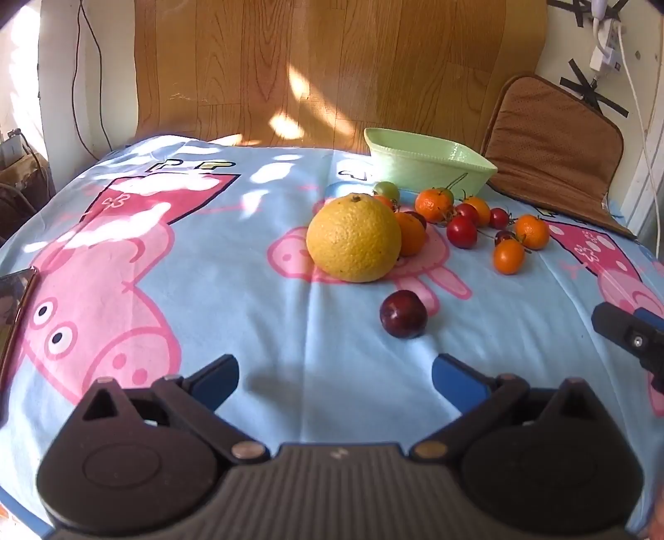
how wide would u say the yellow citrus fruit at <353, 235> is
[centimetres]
6.4 cm

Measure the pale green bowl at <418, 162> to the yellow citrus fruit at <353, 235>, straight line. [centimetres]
20.0 cm

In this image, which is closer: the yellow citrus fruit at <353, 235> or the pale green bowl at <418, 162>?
the yellow citrus fruit

